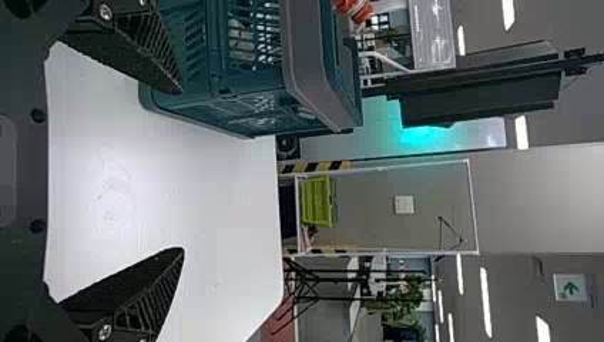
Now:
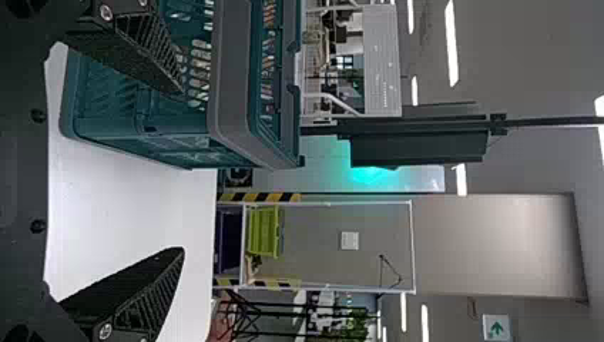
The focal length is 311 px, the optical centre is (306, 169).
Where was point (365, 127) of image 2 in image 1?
[417, 83]
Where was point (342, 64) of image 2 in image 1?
[377, 24]
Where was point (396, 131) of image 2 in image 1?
[454, 83]
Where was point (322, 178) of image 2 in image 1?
[371, 143]
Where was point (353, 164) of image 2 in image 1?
[405, 124]
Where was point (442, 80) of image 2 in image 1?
[495, 24]
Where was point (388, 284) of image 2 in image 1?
[448, 246]
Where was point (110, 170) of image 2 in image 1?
[185, 141]
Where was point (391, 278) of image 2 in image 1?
[451, 240]
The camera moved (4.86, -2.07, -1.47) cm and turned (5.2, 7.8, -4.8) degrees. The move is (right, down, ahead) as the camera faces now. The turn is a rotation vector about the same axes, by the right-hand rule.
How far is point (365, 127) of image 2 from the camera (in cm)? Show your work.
In image 1: (417, 83)
Lens distortion: small
Without the rotation = (417, 83) rotated by (-5.2, -7.8, 4.8) degrees = (375, 123)
Disparity in x = 375 − 365 = 10 px
Pixels from centre = 375 − 306 = 69 px
Depth = (focal length × move right − pixels from centre × move ahead) ÷ disparity = (311 × 4.86 − 69 × (-1.47)) ÷ 10 = (1511.46 − (-101.43)) ÷ 10 = 1612.89 ÷ 10 = 161.3 cm
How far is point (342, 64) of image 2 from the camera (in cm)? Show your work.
In image 1: (377, 24)
Lens distortion: small
Without the rotation = (377, 24) rotated by (-5.2, -7.8, 4.8) degrees = (342, 64)
Disparity in x = 342 − 342 = 0 px, too small to triangulate
Estimated depth ≈ 892.9 cm
